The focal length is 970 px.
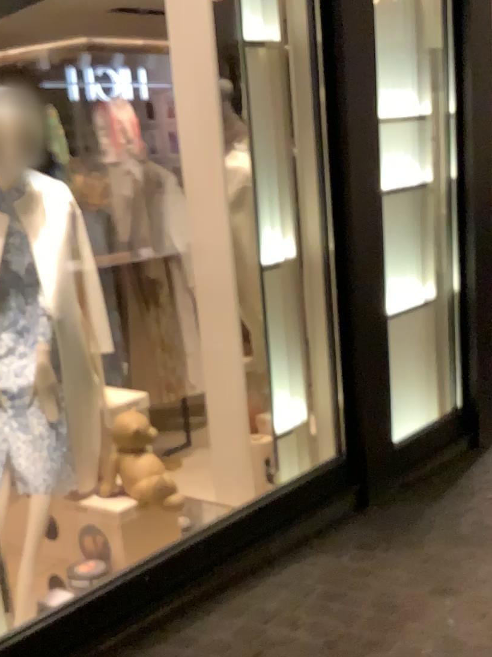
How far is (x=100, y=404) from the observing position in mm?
3568

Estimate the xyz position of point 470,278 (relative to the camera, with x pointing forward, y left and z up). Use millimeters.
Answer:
(4557, -1055, 236)

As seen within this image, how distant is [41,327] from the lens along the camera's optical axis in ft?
11.5

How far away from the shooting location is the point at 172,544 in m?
3.16

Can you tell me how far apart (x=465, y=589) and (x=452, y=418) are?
165 cm

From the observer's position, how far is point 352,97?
12.1 ft

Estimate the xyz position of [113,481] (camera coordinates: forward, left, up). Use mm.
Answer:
(3648, 499, -577)

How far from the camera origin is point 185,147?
409 centimetres

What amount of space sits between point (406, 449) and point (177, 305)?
141 cm

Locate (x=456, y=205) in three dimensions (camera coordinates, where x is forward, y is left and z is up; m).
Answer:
(4.53, -0.98, 0.57)

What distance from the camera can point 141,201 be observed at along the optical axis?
4.79 meters

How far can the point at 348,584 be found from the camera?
10.5 ft

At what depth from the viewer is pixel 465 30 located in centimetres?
438

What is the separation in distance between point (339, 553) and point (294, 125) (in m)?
1.64

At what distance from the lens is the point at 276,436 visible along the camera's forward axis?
416cm
